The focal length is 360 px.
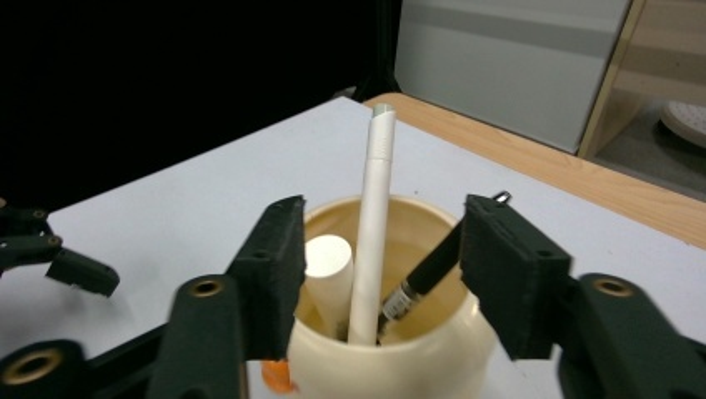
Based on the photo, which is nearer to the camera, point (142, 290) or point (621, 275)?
point (621, 275)

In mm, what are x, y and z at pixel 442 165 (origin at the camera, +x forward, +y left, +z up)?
(368, -91, 34)

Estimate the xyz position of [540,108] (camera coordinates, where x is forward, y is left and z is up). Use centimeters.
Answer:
(133.5, -69.6, 33.5)

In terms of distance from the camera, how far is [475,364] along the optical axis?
124 mm

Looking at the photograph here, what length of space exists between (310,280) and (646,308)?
116 mm

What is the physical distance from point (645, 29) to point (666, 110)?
617mm

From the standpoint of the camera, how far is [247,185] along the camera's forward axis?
1.195ft

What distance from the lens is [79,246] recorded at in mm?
311

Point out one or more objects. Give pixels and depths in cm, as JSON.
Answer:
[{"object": "white pen", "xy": [372, 225], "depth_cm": 15.2}, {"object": "cream pot", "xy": [417, 356], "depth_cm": 11.5}]

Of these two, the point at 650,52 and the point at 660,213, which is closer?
the point at 660,213

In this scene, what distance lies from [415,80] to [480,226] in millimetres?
1714

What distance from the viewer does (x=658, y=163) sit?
53.16 inches

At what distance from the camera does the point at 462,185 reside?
0.339 metres

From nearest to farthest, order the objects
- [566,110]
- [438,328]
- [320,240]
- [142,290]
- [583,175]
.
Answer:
1. [438,328]
2. [320,240]
3. [142,290]
4. [583,175]
5. [566,110]

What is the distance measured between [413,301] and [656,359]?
10.9 cm

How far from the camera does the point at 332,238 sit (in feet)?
0.548

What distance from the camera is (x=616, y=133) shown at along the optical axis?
1518 millimetres

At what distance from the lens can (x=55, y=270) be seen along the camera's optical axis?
0.230 m
